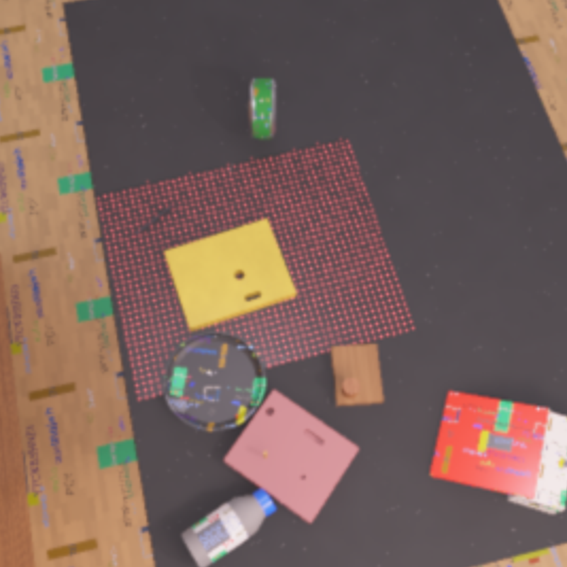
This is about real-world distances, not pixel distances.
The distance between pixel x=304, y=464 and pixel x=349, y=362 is 144 millimetres.
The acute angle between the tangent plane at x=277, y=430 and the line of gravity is 90 deg.
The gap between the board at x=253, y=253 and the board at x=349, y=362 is 87 millimetres.
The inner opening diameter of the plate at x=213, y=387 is 124 millimetres.
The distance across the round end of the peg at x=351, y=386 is 22 millimetres.
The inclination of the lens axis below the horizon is 69 deg.
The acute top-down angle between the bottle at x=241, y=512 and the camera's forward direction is 53 deg.
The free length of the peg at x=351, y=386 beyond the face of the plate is 22 millimetres.
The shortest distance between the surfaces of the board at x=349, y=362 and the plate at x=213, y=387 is 89 millimetres.
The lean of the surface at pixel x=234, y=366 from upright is 90 deg.
